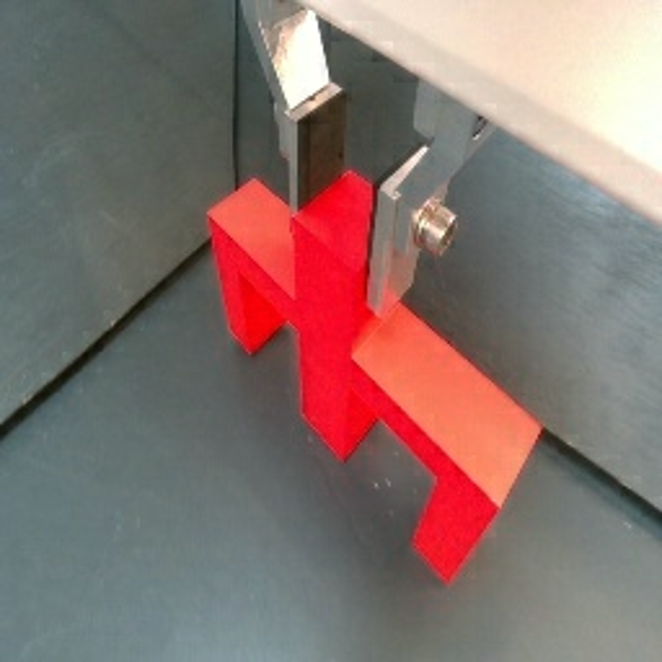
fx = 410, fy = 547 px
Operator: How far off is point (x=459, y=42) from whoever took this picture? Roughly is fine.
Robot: About 7 cm.
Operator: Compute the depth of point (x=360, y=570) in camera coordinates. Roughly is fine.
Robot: About 18 cm.
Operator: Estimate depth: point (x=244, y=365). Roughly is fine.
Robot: About 24 cm.
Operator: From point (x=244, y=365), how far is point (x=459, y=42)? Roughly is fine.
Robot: About 19 cm.
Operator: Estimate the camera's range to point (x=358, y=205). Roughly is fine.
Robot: About 15 cm.
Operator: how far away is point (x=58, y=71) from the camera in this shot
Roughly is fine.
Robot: About 24 cm.
